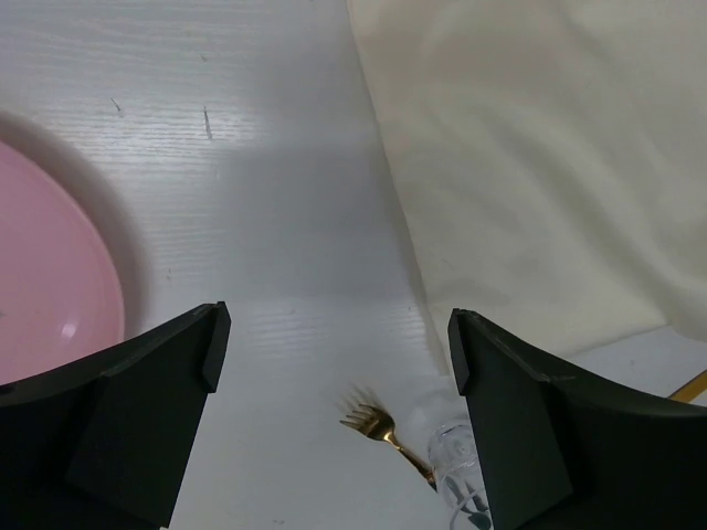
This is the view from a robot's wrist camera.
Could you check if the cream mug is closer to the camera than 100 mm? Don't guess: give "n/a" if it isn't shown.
n/a
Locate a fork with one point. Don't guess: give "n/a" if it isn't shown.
[381, 424]
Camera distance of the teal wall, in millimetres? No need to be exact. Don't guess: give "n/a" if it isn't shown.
n/a
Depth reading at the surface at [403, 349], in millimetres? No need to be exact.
298 mm
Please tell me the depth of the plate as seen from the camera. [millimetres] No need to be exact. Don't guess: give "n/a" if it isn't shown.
246 mm
